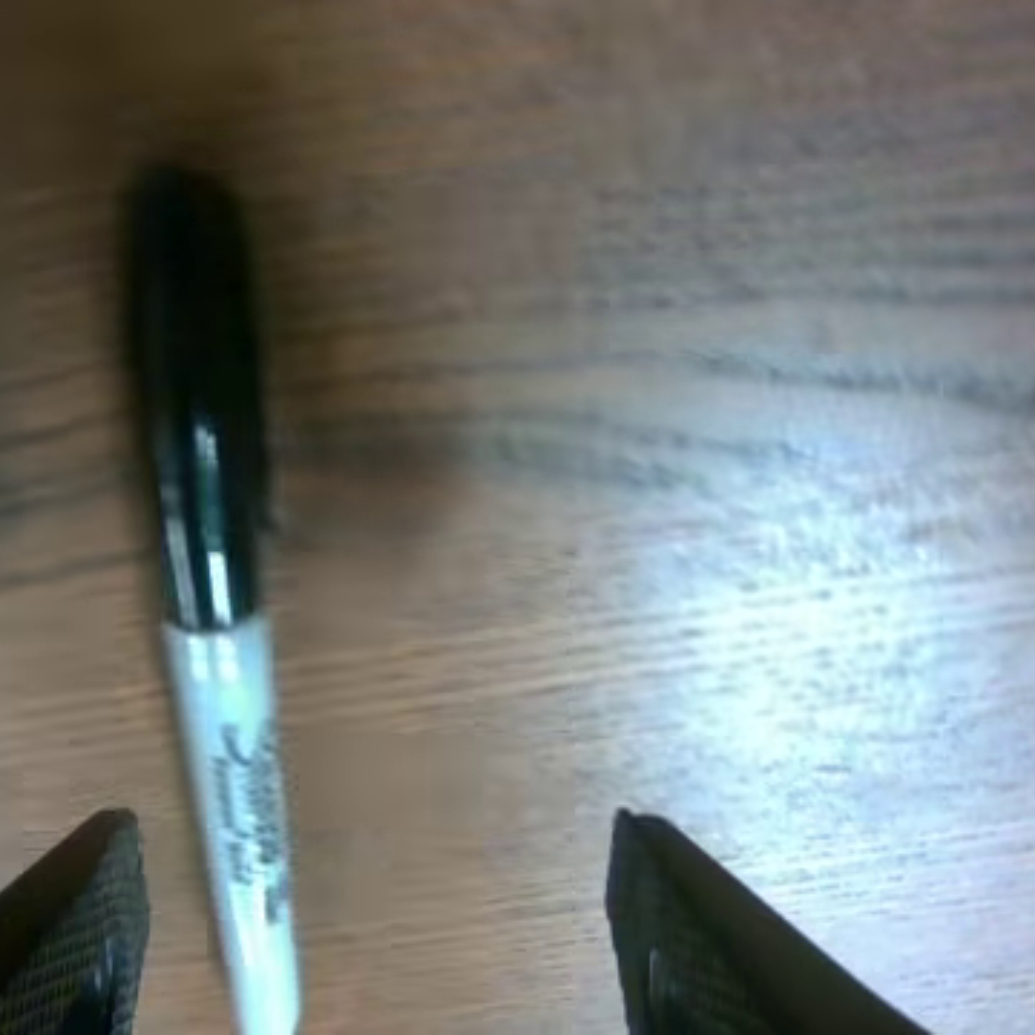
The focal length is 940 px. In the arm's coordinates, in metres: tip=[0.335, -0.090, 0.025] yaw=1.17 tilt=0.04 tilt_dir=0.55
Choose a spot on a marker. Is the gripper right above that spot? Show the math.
Marker: at (214, 691)
Going straight down, the gripper lands at: (374, 657)
Error right in the image ≈ -0.021 m
Error up in the image ≈ -0.004 m
Image right, in the arm's axes = (cos(yaw), sin(yaw)) = (cos(1.17), sin(1.17)) = (0.390, 0.921)
Image up, in the arm's axes = (-sin(yaw), cos(yaw)) = (-0.921, 0.390)
Move = error right · image right + error up · image up = -0.021 · (0.390, 0.921) + (-0.004) · (-0.921, 0.390) = (-0.005, -0.021) m
Goal = tip + move = (0.335, -0.090) + (-0.005, -0.021) = (0.330, -0.111) m
Distance to move = √((-0.005)² + (-0.021)²) = 0.022 m
Lined up (within 0.02 m)? 0.022 ≥ 0.02, so no
